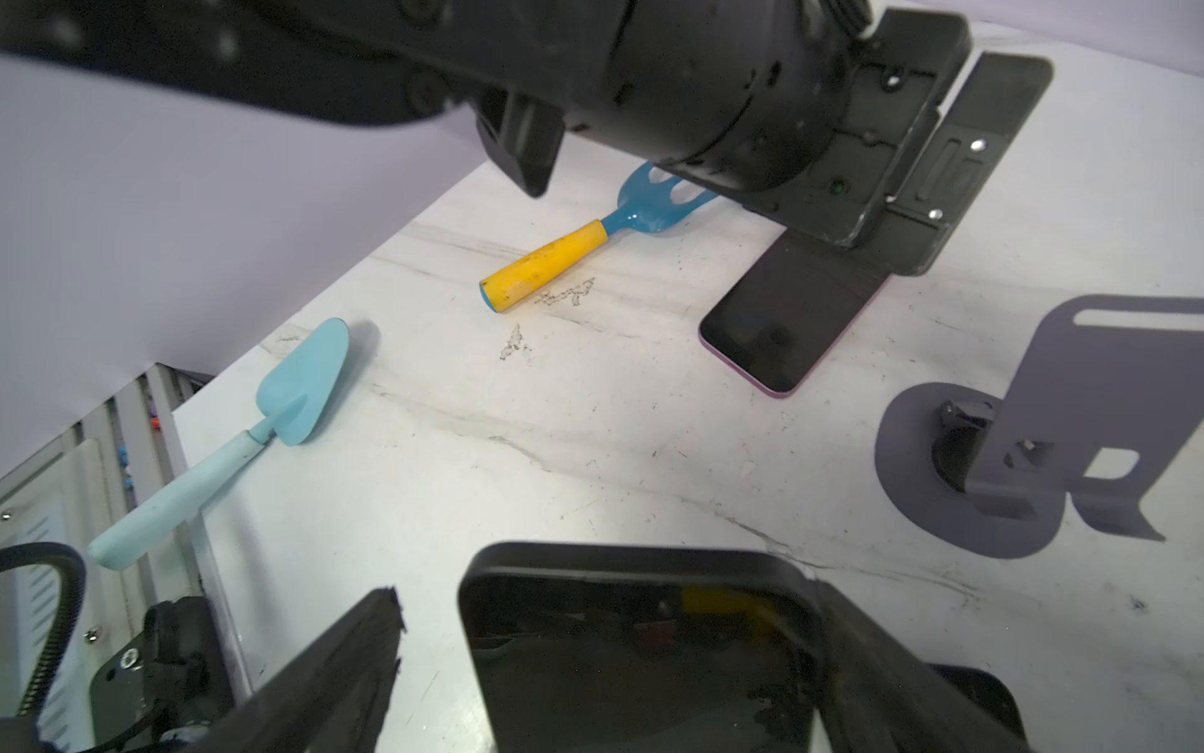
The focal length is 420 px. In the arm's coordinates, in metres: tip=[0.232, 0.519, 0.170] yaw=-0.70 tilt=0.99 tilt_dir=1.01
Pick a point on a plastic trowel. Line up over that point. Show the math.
Plastic trowel: pixel (264, 429)
Going straight down, the gripper lands at: (597, 608)
Gap right in the image: about -0.272 m
Gap up in the image: about 0.109 m
Image right, in the arm's axes = (cos(yaw), sin(yaw)) = (cos(-0.70), sin(-0.70)) = (0.765, -0.644)
Image up, in the arm's axes = (-sin(yaw), cos(yaw)) = (0.644, 0.765)
Move = gap right * image right + gap up * image up = -0.272 * (0.765, -0.644) + 0.109 * (0.644, 0.765) = (-0.138, 0.259) m
New position = tip + move = (0.232, 0.519) + (-0.138, 0.259) = (0.094, 0.778) m
Length of the move = sqrt((-0.138)^2 + 0.259^2) = 0.293 m
Lined up to begin with (within 0.02 m)? 0.293 >= 0.02, so no
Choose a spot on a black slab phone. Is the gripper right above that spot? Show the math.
Black slab phone: pixel (638, 664)
Going straight down, the gripper lands at: (597, 608)
Gap right in the image: about 0.009 m
Gap up in the image: about -0.009 m
Image right, in the arm's axes = (cos(yaw), sin(yaw)) = (cos(-0.70), sin(-0.70)) = (0.765, -0.644)
Image up, in the arm's axes = (-sin(yaw), cos(yaw)) = (0.644, 0.765)
Move = gap right * image right + gap up * image up = 0.009 * (0.765, -0.644) + (-0.009) * (0.644, 0.765) = (0.001, -0.013) m
New position = tip + move = (0.232, 0.519) + (0.001, -0.013) = (0.233, 0.506) m
Length of the move = sqrt(0.001^2 + (-0.013)^2) = 0.013 m
Lined up (within 0.02 m)? 0.013 < 0.02, so yes
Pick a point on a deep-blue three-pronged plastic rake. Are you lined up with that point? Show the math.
Deep-blue three-pronged plastic rake: pixel (553, 258)
Going straight down, the gripper lands at: (597, 608)
Gap right in the image: about -0.057 m
Gap up in the image: about 0.216 m
Image right, in the arm's axes = (cos(yaw), sin(yaw)) = (cos(-0.70), sin(-0.70)) = (0.765, -0.644)
Image up, in the arm's axes = (-sin(yaw), cos(yaw)) = (0.644, 0.765)
Move = gap right * image right + gap up * image up = -0.057 * (0.765, -0.644) + 0.216 * (0.644, 0.765) = (0.095, 0.202) m
New position = tip + move = (0.232, 0.519) + (0.095, 0.202) = (0.327, 0.721) m
Length of the move = sqrt(0.095^2 + 0.202^2) = 0.223 m
Lined up (within 0.02 m)? 0.223 >= 0.02, so no
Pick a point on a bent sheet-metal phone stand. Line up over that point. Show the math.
Bent sheet-metal phone stand: pixel (1075, 418)
Going straight down, the gripper lands at: (597, 608)
Gap right in the image: about 0.164 m
Gap up in the image: about 0.060 m
Image right, in the arm's axes = (cos(yaw), sin(yaw)) = (cos(-0.70), sin(-0.70)) = (0.765, -0.644)
Image up, in the arm's axes = (-sin(yaw), cos(yaw)) = (0.644, 0.765)
Move = gap right * image right + gap up * image up = 0.164 * (0.765, -0.644) + 0.060 * (0.644, 0.765) = (0.164, -0.060) m
New position = tip + move = (0.232, 0.519) + (0.164, -0.060) = (0.396, 0.459) m
Length of the move = sqrt(0.164^2 + (-0.060)^2) = 0.175 m
Lined up to begin with (within 0.02 m)? 0.175 >= 0.02, so no
